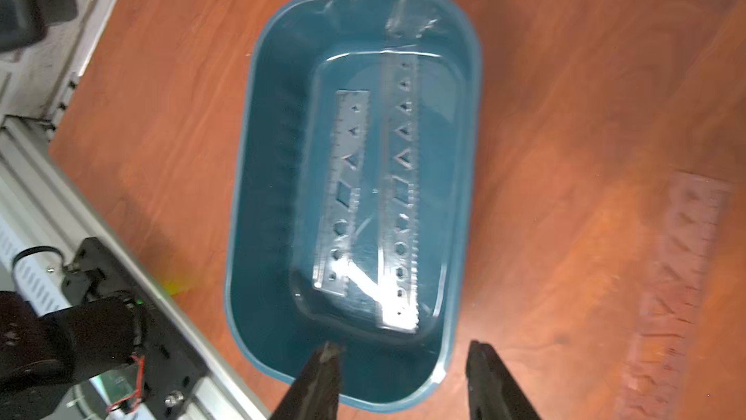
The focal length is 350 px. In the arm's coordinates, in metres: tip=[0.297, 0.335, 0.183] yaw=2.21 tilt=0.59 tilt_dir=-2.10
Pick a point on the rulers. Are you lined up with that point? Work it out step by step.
Rulers: at (398, 187)
Going straight down, the gripper lands at: (470, 264)
Gap right in the picture ~ -0.055 m
Gap up in the picture ~ 0.053 m
Picture right, in the arm's axes = (cos(yaw), sin(yaw)) = (cos(2.21), sin(2.21)) = (-0.597, 0.803)
Picture up, in the arm's axes = (-sin(yaw), cos(yaw)) = (-0.803, -0.597)
Move = gap right * picture right + gap up * picture up = -0.055 * (-0.597, 0.803) + 0.053 * (-0.803, -0.597) = (-0.010, -0.076) m
Target = tip + move = (0.297, 0.335) + (-0.010, -0.076) = (0.287, 0.259) m
Length of the move = sqrt((-0.010)**2 + (-0.076)**2) = 0.077 m
Lined up (within 0.02 m)? 0.077 >= 0.02, so no
